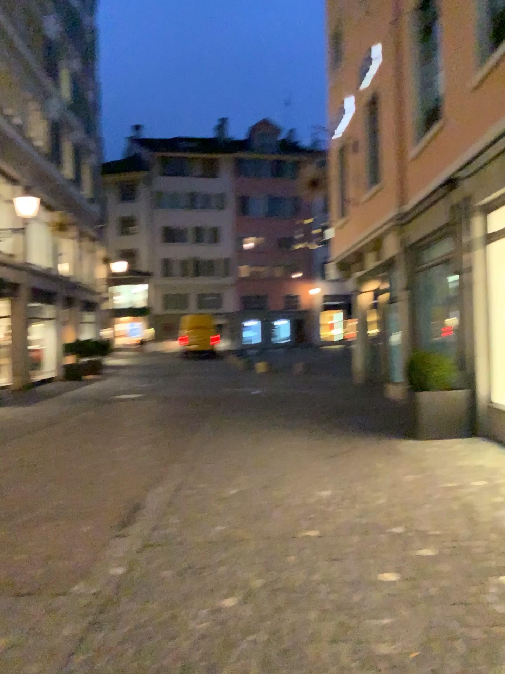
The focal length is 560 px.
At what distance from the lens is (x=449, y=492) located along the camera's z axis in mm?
4477

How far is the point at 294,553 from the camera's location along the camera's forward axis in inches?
132

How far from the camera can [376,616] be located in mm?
2586

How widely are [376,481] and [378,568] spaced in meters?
1.75

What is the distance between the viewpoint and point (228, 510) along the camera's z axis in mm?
4227

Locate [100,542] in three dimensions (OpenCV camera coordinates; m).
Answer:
(-1.01, 1.42, 3.72)

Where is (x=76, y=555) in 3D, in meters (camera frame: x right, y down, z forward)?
(-1.10, 1.42, 3.52)

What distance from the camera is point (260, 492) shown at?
462 centimetres

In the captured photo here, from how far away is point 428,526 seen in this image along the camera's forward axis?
3.74m

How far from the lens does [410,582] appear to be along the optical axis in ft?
9.57

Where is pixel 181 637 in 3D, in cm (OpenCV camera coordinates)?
(-32, 140, 255)

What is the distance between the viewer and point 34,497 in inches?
183

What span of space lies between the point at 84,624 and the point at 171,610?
0.41 meters

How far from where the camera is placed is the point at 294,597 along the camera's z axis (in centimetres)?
281
